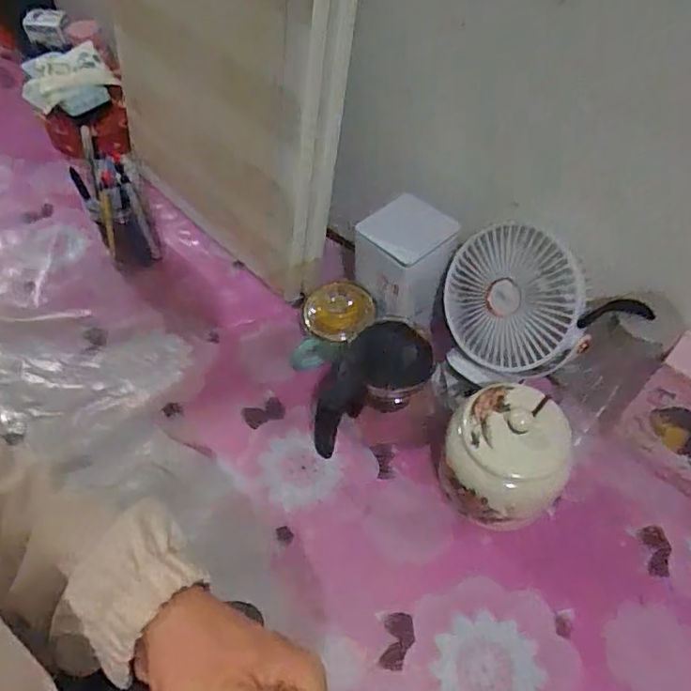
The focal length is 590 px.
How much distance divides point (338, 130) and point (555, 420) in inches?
16.07

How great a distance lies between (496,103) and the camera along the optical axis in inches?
26.09

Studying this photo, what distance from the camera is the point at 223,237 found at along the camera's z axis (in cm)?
81.0

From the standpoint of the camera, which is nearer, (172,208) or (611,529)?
(611,529)

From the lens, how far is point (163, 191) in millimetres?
841

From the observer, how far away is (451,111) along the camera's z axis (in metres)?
0.674

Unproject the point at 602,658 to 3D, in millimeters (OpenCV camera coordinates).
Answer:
(229, 280, 526)

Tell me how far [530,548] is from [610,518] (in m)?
0.094

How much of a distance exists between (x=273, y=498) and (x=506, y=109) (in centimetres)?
50.1

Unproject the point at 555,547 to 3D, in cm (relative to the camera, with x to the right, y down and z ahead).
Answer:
(20.6, 19.9, 57.8)

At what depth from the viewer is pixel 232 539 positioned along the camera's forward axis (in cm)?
58.7

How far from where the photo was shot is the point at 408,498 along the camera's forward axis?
1.994ft

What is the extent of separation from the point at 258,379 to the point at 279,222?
20.2 cm

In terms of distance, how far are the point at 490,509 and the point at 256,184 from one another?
0.467m

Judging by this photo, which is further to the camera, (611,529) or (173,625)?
(611,529)

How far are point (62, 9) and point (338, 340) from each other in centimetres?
76.1

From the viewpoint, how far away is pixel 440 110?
673 mm

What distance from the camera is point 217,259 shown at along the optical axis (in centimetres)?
81.5

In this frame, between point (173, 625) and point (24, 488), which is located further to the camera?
point (24, 488)

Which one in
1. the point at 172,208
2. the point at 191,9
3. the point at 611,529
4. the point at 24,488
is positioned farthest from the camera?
the point at 172,208

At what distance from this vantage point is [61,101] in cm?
80.9

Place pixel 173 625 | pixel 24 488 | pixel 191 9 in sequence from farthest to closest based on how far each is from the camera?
pixel 191 9 > pixel 24 488 > pixel 173 625

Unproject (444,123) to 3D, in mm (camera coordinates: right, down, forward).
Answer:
(116, -259, 688)
